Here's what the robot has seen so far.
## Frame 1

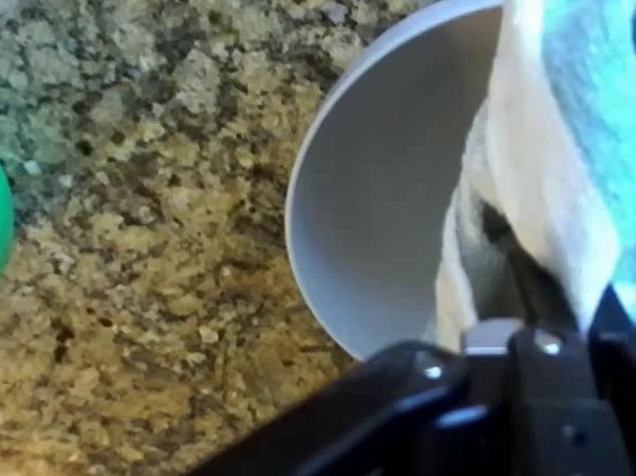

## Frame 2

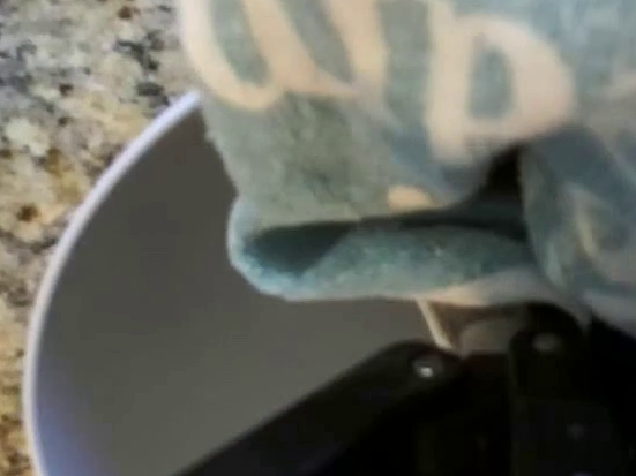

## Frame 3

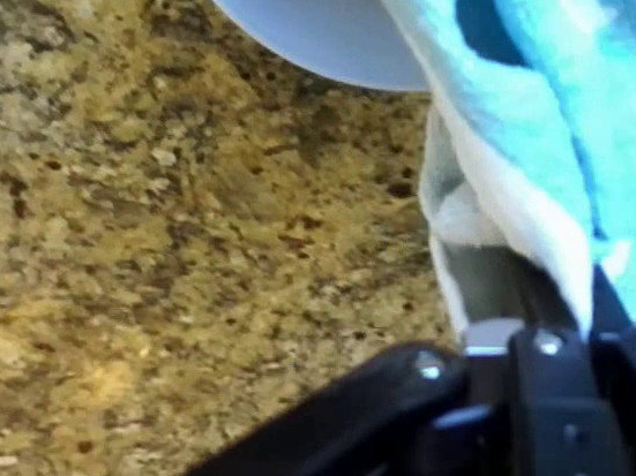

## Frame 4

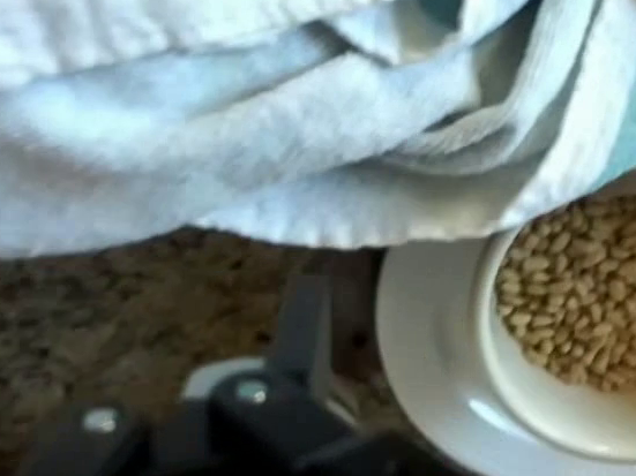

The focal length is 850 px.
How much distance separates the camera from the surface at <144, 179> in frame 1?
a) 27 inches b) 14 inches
b) 14 inches
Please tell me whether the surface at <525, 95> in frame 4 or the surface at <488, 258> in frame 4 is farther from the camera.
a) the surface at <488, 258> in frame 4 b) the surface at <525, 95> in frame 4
a) the surface at <488, 258> in frame 4
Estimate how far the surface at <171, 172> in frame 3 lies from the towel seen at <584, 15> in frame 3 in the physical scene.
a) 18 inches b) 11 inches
b) 11 inches
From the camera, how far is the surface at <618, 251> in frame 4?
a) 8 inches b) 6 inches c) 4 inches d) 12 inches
d) 12 inches
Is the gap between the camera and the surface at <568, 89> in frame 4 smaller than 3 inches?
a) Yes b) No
b) No
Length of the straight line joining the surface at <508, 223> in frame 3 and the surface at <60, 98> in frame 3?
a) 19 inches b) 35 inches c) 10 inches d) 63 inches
c) 10 inches
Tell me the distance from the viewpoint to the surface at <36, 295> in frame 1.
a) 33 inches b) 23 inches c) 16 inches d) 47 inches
c) 16 inches
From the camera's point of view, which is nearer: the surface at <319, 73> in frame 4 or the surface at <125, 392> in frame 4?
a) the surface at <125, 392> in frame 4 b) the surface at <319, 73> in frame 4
b) the surface at <319, 73> in frame 4
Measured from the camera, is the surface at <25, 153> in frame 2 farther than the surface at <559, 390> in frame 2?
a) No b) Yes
b) Yes
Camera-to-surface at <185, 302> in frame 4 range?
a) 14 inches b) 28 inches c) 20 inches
a) 14 inches
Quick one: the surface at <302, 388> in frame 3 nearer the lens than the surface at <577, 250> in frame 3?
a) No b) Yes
a) No
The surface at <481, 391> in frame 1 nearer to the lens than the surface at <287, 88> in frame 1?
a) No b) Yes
b) Yes
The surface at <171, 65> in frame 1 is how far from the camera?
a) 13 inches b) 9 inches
a) 13 inches
